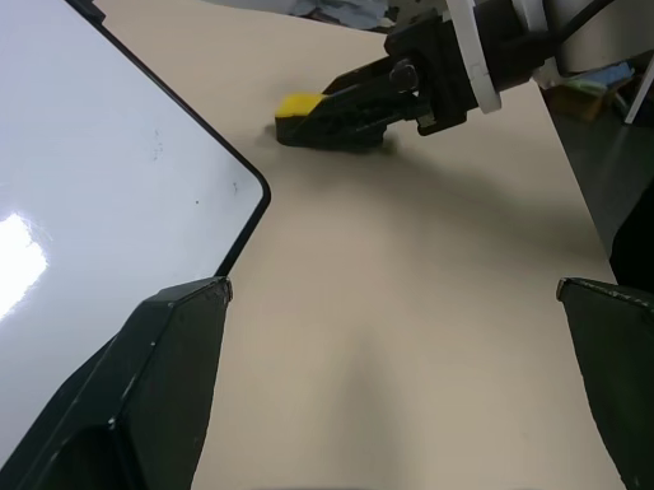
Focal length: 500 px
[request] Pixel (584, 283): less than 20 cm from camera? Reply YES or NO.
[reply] YES
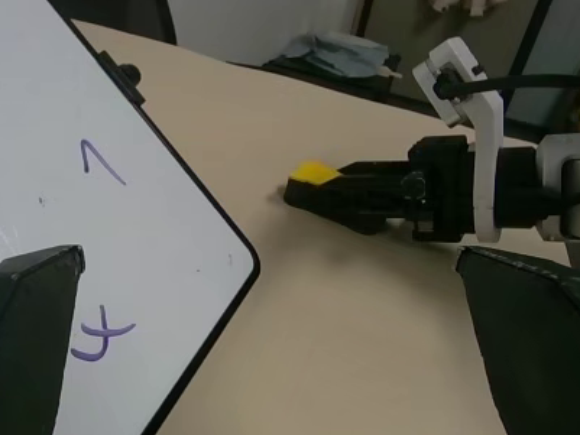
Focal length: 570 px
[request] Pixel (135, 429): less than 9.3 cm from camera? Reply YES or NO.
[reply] NO
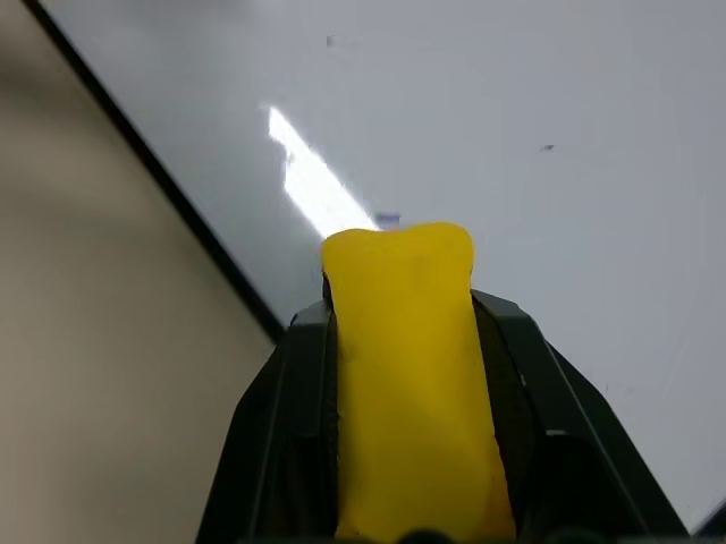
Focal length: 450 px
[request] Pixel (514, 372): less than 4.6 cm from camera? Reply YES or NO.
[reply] NO
